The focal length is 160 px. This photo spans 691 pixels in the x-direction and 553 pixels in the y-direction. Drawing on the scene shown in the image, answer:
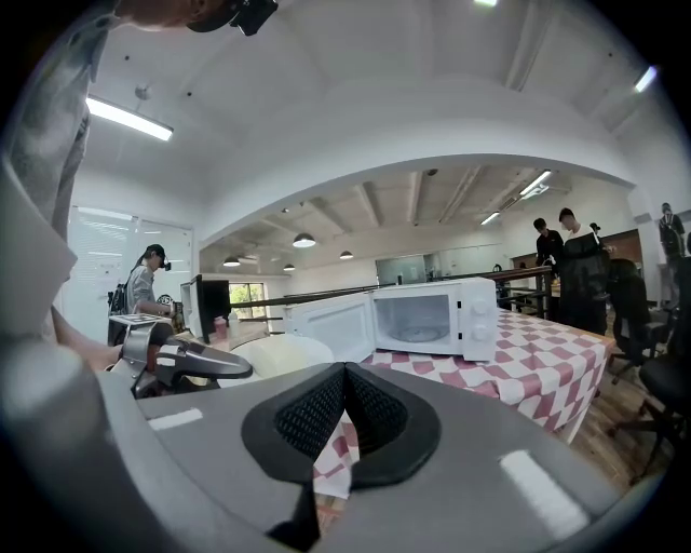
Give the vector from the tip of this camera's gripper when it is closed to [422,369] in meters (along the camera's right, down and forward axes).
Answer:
(0.244, 0.230, 0.334)

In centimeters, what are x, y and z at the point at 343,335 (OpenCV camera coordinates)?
(-0.7, 18.8, 52.2)

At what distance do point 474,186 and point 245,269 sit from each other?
7.642m

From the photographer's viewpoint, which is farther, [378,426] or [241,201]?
[241,201]

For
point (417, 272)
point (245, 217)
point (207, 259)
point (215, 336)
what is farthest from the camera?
point (417, 272)

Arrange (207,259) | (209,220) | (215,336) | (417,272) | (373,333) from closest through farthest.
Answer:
(373,333), (215,336), (209,220), (207,259), (417,272)

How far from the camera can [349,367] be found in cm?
9.7

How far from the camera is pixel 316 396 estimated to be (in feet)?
0.242

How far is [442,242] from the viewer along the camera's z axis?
527.2 cm

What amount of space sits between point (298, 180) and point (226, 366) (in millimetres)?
2051

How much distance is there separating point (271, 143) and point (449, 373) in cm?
302.4

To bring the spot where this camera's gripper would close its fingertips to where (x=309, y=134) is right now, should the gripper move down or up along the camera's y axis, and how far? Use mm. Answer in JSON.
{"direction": "up", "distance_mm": 1912}

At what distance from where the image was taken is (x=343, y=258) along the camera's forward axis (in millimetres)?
6004

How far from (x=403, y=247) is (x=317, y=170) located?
15.490 feet

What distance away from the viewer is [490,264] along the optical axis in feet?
15.123

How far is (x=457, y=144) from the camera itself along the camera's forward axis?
47.27 inches

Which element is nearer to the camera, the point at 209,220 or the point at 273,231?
the point at 209,220

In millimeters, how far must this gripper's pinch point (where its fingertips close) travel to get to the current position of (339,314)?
414

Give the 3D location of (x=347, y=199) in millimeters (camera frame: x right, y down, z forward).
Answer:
(28, -2176, 4210)

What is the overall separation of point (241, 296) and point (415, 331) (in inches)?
251.83

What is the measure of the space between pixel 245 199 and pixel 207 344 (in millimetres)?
2013

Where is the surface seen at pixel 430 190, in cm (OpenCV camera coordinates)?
(235.9, -246.9, 395.8)

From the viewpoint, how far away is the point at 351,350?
0.539 m

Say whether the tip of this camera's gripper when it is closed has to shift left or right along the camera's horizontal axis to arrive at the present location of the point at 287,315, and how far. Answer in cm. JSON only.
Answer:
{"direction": "left", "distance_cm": 13.6}

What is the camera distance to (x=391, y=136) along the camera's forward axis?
139.8 centimetres

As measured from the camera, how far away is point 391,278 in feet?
19.538

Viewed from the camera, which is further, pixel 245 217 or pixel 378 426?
pixel 245 217
